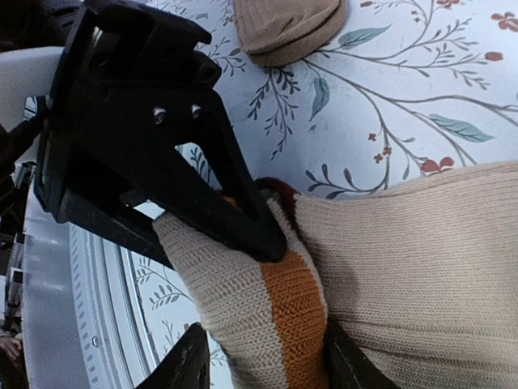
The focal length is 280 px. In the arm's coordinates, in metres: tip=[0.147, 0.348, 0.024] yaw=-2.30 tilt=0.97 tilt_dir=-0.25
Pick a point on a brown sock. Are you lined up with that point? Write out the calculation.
Brown sock: pixel (279, 32)
Going straight down, the gripper lands at: (263, 333)
Error right in the image ≈ 0.012 m
Error up in the image ≈ 0.162 m
Image right, in the arm's axes = (cos(yaw), sin(yaw)) = (cos(-2.30), sin(-2.30)) = (-0.666, -0.746)
Image up, in the arm's axes = (-sin(yaw), cos(yaw)) = (0.746, -0.666)
Move = error right · image right + error up · image up = 0.012 · (-0.666, -0.746) + 0.162 · (0.746, -0.666) = (0.113, -0.117) m
Target = tip + move = (0.147, 0.348) + (0.113, -0.117) = (0.260, 0.231) m
Length of the move = √(0.113² + (-0.117)²) = 0.163 m
Lined up (within 0.02 m)? 0.163 ≥ 0.02, so no
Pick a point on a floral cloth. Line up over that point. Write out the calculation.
Floral cloth: pixel (407, 97)
Going straight down, the gripper lands at: (263, 333)
Error right in the image ≈ 0.067 m
Error up in the image ≈ 0.091 m
Image right, in the arm's axes = (cos(yaw), sin(yaw)) = (cos(-2.30), sin(-2.30)) = (-0.666, -0.746)
Image up, in the arm's axes = (-sin(yaw), cos(yaw)) = (0.746, -0.666)
Move = error right · image right + error up · image up = 0.067 · (-0.666, -0.746) + 0.091 · (0.746, -0.666) = (0.023, -0.111) m
Target = tip + move = (0.147, 0.348) + (0.023, -0.111) = (0.170, 0.237) m
Length of the move = √(0.023² + (-0.111)²) = 0.113 m
Lined up already (within 0.02 m)? 0.113 ≥ 0.02, so no
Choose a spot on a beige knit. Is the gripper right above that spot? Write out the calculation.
Beige knit: pixel (416, 259)
Going straight down, the gripper lands at: (263, 333)
Error right in the image ≈ 0.055 m
Error up in the image ≈ 0.022 m
Image right, in the arm's axes = (cos(yaw), sin(yaw)) = (cos(-2.30), sin(-2.30)) = (-0.666, -0.746)
Image up, in the arm's axes = (-sin(yaw), cos(yaw)) = (0.746, -0.666)
Move = error right · image right + error up · image up = 0.055 · (-0.666, -0.746) + 0.022 · (0.746, -0.666) = (-0.020, -0.056) m
Target = tip + move = (0.147, 0.348) + (-0.020, -0.056) = (0.127, 0.292) m
Length of the move = √((-0.020)² + (-0.056)²) = 0.059 m
Lined up (within 0.02 m)? 0.059 ≥ 0.02, so no
